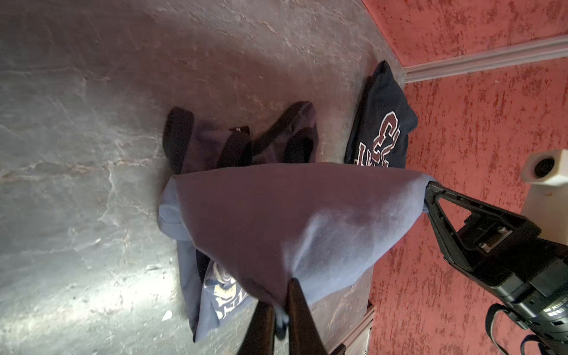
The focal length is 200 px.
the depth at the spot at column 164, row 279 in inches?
About 7.8 inches.
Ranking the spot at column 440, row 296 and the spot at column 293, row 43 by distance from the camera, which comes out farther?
The spot at column 440, row 296.
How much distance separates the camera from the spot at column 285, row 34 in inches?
About 10.5 inches.
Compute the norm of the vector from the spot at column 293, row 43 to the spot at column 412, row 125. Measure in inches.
About 17.0 inches.
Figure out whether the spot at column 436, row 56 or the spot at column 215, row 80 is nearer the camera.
The spot at column 215, row 80.
